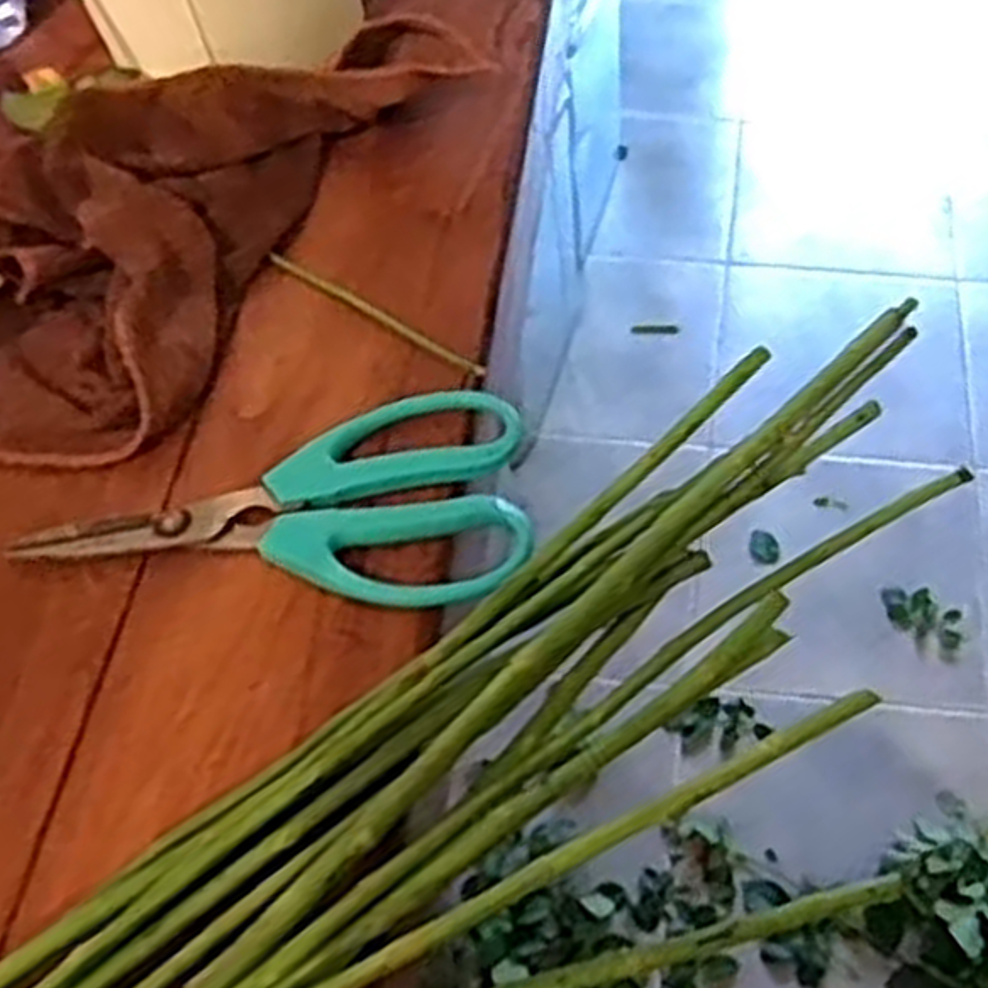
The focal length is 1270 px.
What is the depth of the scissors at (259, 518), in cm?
45.8
